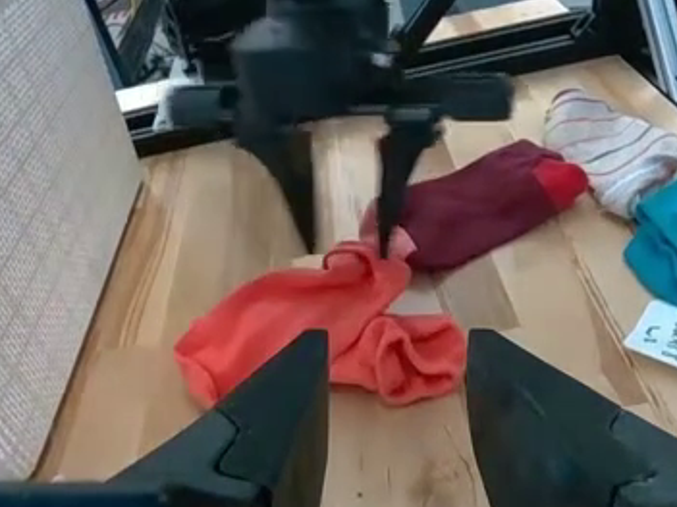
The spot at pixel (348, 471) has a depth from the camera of 0.303 metres.
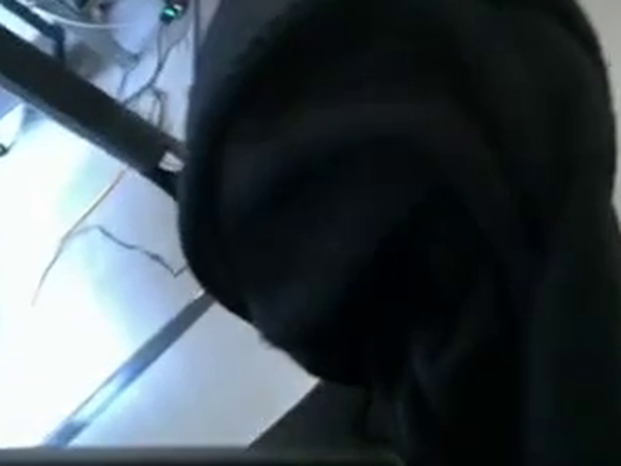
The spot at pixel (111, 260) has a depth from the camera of 2.433 metres.
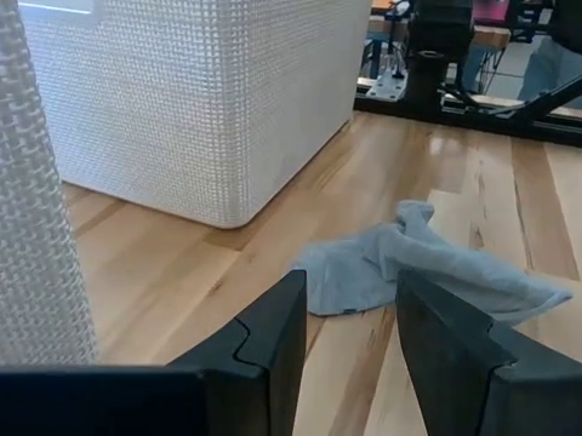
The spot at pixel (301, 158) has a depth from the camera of 0.423 metres.
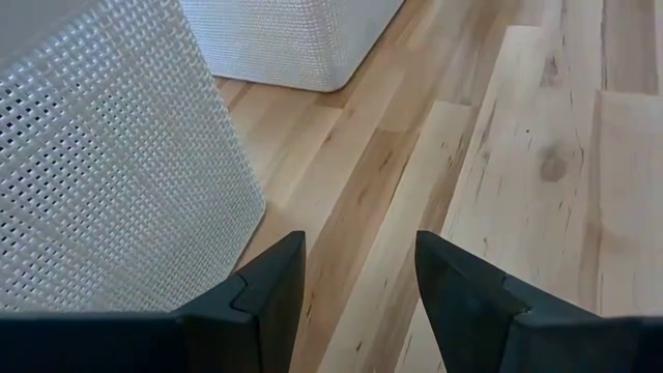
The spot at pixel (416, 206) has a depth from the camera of 0.263 metres.
